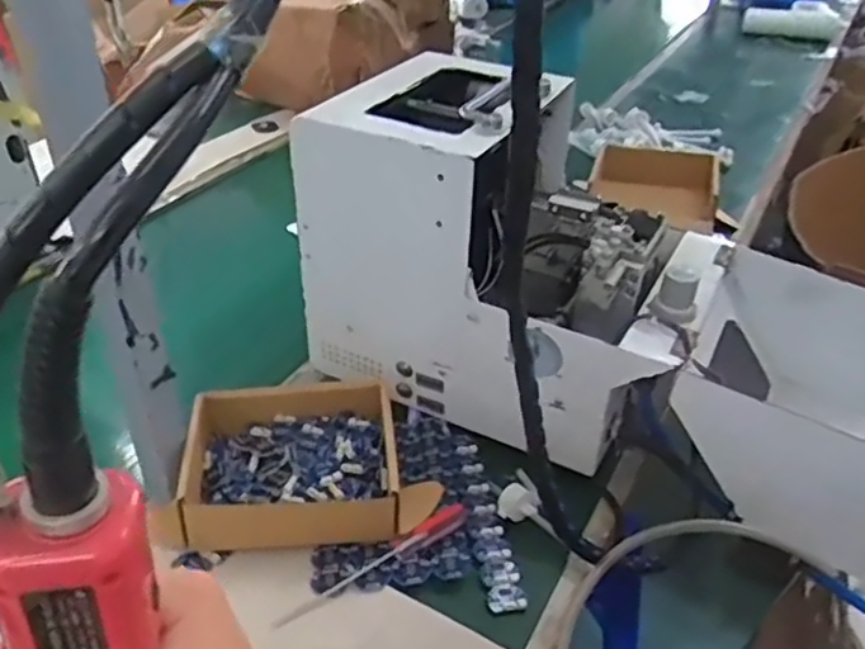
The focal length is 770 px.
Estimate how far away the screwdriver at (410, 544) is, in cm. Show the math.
Edge pixels: (276, 628), (461, 505)
Real size across the line of sight ≈ 16.8 cm
Size in the image = √((461 − 276)² + (628 − 505)²) = 222 px
Depth = focal length × real size ÷ size in the image = 770 × 16.8 ÷ 222 = 58.3 cm
